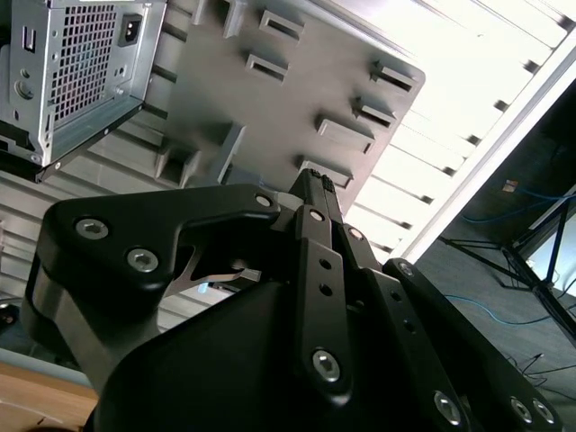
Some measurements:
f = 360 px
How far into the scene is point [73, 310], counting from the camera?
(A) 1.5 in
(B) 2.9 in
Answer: (B) 2.9 in
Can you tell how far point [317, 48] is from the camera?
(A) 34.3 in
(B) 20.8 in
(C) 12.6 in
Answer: (C) 12.6 in
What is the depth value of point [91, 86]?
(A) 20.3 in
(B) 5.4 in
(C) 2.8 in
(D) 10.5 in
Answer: (D) 10.5 in
